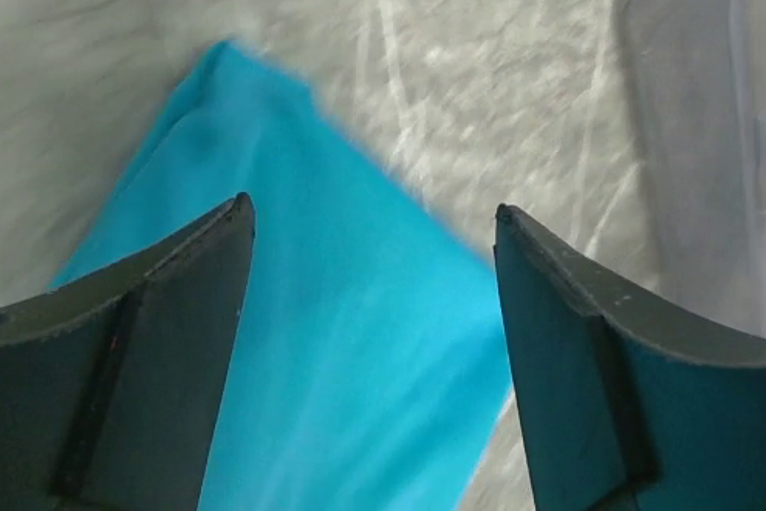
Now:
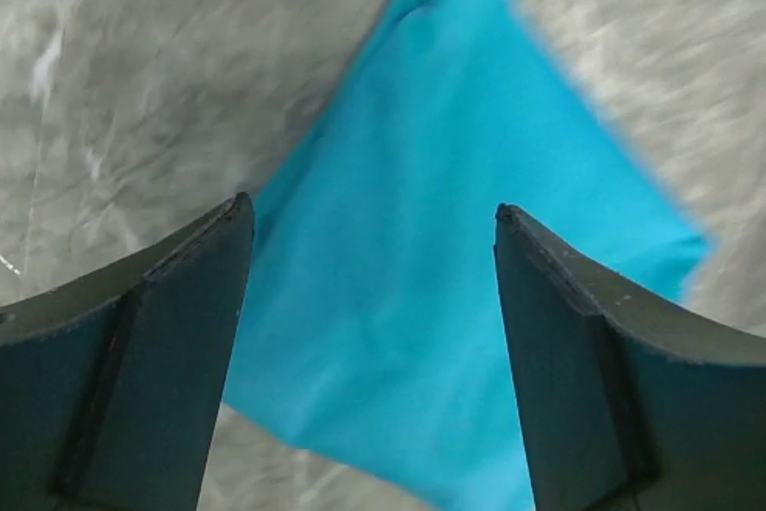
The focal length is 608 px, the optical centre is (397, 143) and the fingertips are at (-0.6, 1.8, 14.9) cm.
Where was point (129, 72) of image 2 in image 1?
out of view
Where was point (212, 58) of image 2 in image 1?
out of view
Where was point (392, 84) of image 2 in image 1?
[172, 188]
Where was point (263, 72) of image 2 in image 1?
[9, 191]
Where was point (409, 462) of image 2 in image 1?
out of view
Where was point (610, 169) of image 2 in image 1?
[434, 247]
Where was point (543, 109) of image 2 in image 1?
[356, 196]
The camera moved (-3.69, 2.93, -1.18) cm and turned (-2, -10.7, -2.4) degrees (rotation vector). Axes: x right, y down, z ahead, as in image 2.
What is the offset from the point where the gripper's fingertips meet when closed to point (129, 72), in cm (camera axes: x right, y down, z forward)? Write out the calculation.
Same point in image 1: out of view, so can't triangulate
Depth ≈ 19.6 cm
Right of the camera = (x − centre x) × depth / focal length = (129 − 397) × 19.6 / 608 = -8.6 cm
Down from the camera = (y − centre y) × depth / focal length = (72 − 143) × 19.6 / 608 = -2.3 cm
From the fingertips = (right, down, depth) − fingertips = (-8.6, -2.3, 19.6) − (-0.6, 1.8, 14.9) = (-8.0, -4.1, 4.7) cm
Between the fingers? no
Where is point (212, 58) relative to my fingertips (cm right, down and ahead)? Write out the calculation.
Same point in image 1: out of view, so can't triangulate
Depth ≈ 20.9 cm
Right of the camera = (x − centre x) × depth / focal length = (212 − 397) × 20.9 / 608 = -6.4 cm
Down from the camera = (y − centre y) × depth / focal length = (58 − 143) × 20.9 / 608 = -2.9 cm
From the fingertips = (right, down, depth) − fingertips = (-6.4, -2.9, 20.9) − (-0.6, 1.8, 14.9) = (-5.8, -4.7, 6.0) cm
Between the fingers? no
